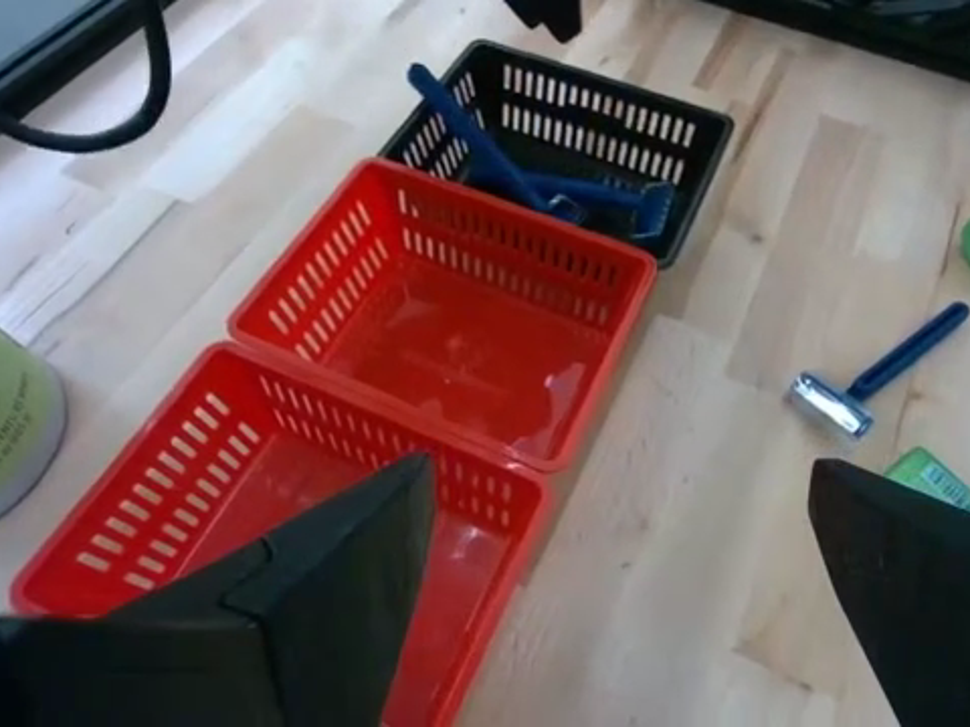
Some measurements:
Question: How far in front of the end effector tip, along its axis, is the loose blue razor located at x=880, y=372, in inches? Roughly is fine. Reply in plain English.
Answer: The forward distance from the fingertips along the gripper's pointing direction to the loose blue razor located at x=880, y=372 is 8 in.

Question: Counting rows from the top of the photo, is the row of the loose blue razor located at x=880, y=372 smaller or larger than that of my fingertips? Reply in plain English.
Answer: The row number is smaller for the loose blue razor located at x=880, y=372.

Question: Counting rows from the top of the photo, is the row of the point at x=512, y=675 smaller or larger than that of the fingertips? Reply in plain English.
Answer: The row number is larger for the point at x=512, y=675.

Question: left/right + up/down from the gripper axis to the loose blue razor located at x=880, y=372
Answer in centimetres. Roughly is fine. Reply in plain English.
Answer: The sideways and vertical offset from the gripper's axis to the loose blue razor located at x=880, y=372 is 15 cm to the right and 6 cm down.

